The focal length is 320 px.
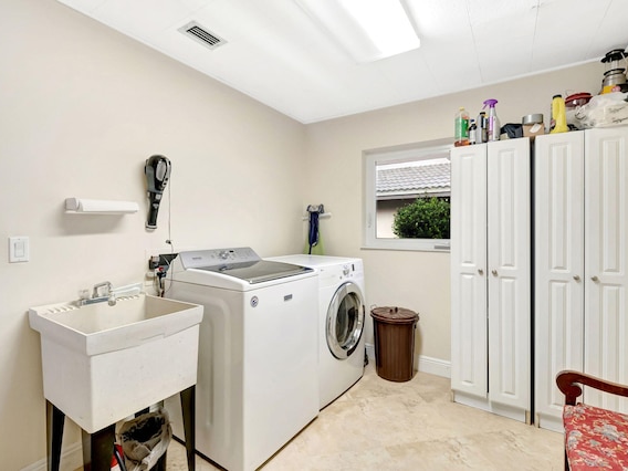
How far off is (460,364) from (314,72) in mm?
2274

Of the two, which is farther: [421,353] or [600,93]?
[421,353]

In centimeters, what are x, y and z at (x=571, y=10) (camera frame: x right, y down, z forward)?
(129, -113, 164)

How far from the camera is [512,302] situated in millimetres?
2051

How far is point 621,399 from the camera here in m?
1.78

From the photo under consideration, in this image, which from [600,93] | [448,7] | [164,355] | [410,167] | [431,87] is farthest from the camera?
[410,167]

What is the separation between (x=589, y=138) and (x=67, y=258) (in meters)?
2.86

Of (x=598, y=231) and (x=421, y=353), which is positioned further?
(x=421, y=353)

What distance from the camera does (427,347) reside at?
2.78 metres

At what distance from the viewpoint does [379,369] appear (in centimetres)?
269

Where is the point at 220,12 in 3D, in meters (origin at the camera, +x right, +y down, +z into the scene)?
(-0.48, -1.13, 1.59)

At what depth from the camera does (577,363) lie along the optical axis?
187cm

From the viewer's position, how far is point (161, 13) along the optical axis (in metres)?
1.60

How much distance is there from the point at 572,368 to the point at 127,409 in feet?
7.65

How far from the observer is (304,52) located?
196 centimetres

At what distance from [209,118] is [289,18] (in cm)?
93

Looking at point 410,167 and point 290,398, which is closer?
point 290,398

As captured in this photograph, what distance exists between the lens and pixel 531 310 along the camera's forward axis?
6.64ft

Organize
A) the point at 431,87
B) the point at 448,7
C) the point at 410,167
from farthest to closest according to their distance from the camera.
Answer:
the point at 410,167 → the point at 431,87 → the point at 448,7

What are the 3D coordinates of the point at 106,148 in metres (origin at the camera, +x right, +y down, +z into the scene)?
(-1.14, -0.48, 1.69)

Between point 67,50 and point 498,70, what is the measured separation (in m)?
2.62

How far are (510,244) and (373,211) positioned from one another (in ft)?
4.18

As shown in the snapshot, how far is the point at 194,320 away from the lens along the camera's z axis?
1474 millimetres
